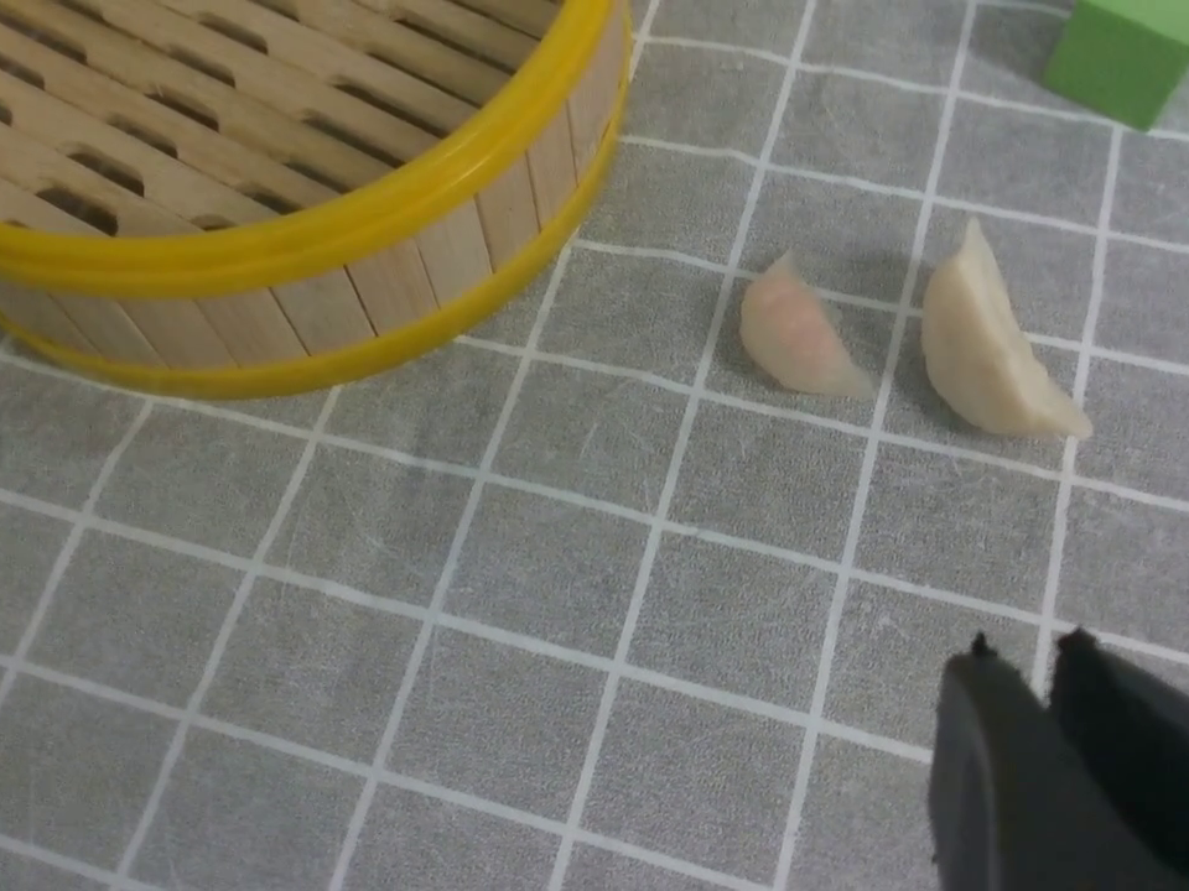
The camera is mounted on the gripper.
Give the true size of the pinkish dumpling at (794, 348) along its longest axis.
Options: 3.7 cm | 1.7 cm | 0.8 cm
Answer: 3.7 cm
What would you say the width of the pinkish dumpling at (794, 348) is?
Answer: 2.2 cm.
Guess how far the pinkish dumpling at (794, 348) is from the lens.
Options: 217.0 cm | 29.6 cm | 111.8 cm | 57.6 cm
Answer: 29.6 cm
